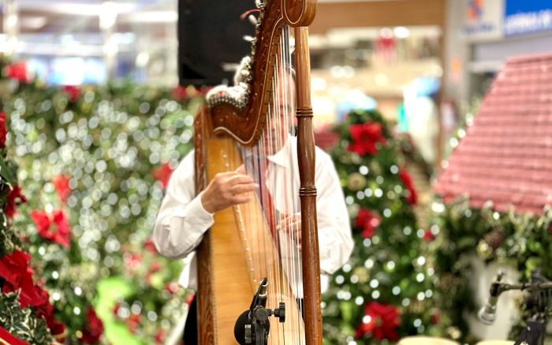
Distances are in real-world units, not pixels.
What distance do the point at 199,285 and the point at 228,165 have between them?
0.41 m

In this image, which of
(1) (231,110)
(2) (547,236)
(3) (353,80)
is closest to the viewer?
(1) (231,110)

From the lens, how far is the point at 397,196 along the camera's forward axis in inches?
179

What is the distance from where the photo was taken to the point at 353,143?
14.9ft

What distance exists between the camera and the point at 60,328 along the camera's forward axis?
287 centimetres

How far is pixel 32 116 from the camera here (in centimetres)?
629

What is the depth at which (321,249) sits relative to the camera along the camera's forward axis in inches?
97.7

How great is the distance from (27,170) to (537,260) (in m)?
2.93

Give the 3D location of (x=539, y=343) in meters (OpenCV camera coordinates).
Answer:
(0.82, 0.53, 2.50)

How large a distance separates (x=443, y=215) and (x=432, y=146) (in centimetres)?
581

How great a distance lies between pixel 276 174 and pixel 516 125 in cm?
234

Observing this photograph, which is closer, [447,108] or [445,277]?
[445,277]

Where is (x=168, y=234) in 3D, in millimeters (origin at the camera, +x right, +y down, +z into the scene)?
(-348, 202, 2615)

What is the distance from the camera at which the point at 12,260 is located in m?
2.52

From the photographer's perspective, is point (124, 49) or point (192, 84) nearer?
point (192, 84)

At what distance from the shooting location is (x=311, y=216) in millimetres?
1775

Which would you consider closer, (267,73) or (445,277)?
(267,73)

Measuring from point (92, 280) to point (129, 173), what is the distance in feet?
9.08

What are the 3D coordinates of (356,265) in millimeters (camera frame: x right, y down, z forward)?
(435, 506, 4398)

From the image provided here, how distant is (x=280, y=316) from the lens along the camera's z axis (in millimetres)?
1844

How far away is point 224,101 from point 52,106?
412 centimetres

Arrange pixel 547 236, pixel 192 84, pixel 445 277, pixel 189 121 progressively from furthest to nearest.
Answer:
pixel 189 121
pixel 445 277
pixel 547 236
pixel 192 84

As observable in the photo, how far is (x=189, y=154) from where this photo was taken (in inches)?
113
